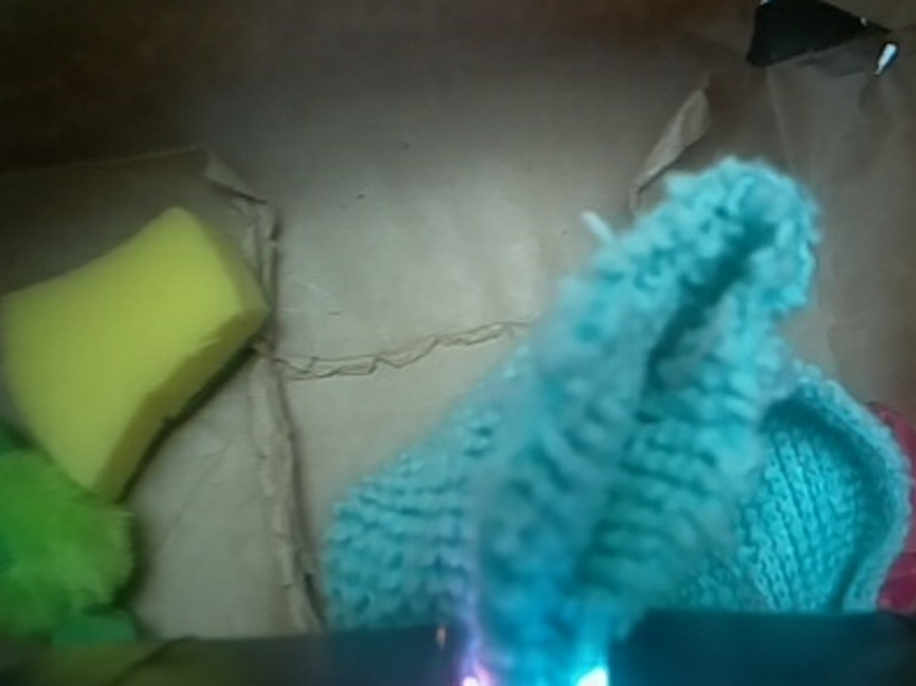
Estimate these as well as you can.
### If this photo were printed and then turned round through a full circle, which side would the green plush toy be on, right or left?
left

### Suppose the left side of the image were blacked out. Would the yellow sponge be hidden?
yes

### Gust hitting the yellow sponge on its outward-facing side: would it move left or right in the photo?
right

